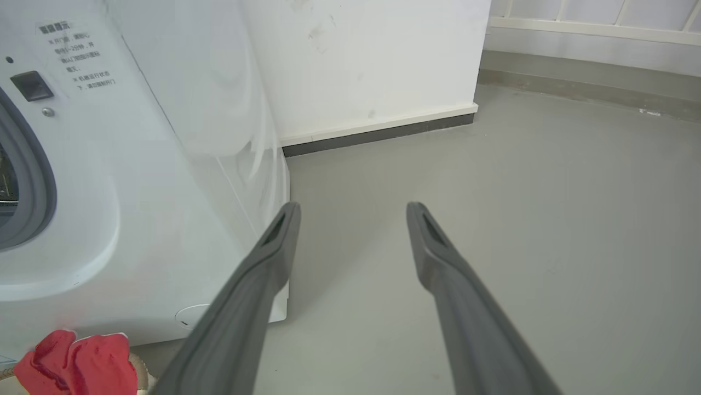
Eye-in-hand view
Input: Determine the distance from the red garment at pixel (x=76, y=367) to the washing machine at pixel (x=164, y=164).
Output: approximately 14.2 inches
Input: Tell me the distance from the camera to the surface at (x=459, y=304).
Output: approximately 2.9 inches
Input: Distance of the dark baseboard at pixel (x=384, y=132) relative to the surface at (x=632, y=216)?
Output: approximately 28.2 inches
Input: Which is further into the scene, the surface at (x=632, y=216) or the red garment at pixel (x=76, y=367)?
Output: the surface at (x=632, y=216)
Input: What's the depth of the surface at (x=562, y=125) in this frame?
Output: approximately 37.1 inches
